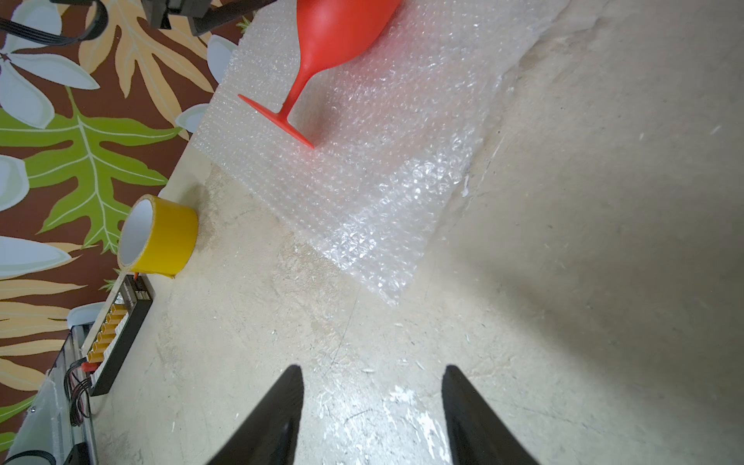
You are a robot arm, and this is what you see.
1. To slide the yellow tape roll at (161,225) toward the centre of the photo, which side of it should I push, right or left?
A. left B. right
A
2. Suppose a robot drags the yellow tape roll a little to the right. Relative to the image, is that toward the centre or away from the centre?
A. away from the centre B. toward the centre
B
